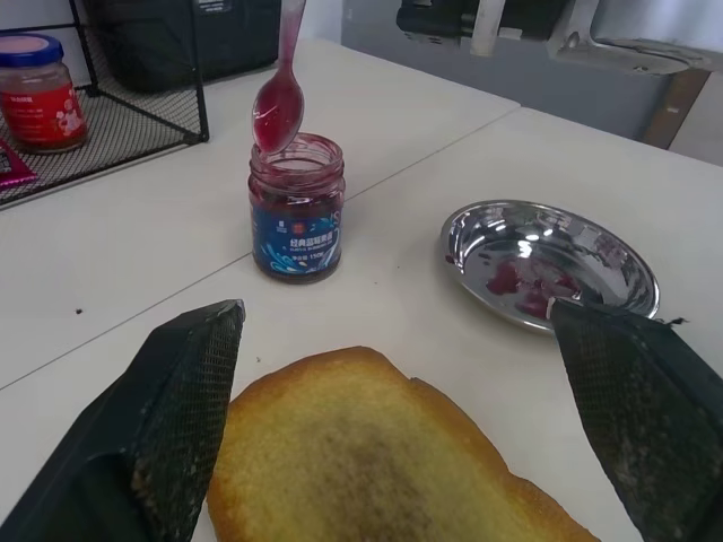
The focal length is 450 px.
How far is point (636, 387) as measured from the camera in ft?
0.231

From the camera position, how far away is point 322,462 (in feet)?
0.578

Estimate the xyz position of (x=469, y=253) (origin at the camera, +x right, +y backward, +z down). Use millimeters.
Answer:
(77, -318, -16)

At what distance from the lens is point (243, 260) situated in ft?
0.981

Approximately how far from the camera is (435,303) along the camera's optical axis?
0.284 metres

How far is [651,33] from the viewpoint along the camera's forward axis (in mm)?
154

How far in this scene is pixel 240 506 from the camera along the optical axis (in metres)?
0.162

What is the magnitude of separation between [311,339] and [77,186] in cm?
24.4

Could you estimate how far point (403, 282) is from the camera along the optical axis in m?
0.296

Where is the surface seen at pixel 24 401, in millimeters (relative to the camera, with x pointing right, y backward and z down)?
(-156, -206, 58)

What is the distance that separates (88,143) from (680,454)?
476mm

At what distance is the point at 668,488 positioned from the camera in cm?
6.5

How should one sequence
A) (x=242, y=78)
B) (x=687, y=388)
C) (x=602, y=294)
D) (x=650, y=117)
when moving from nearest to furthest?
(x=687, y=388)
(x=602, y=294)
(x=242, y=78)
(x=650, y=117)

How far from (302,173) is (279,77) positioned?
4.9cm

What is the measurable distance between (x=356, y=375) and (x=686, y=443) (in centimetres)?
15.7

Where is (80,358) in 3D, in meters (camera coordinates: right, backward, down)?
(-0.143, -0.227, 0.042)

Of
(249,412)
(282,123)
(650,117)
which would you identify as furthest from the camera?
(650,117)

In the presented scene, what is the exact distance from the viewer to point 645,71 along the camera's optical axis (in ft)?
0.602

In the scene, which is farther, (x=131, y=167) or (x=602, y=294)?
(x=131, y=167)

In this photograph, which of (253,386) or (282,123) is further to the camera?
(282,123)

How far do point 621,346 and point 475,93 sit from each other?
2.070ft

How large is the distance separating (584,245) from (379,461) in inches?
8.97

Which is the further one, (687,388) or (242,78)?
(242,78)
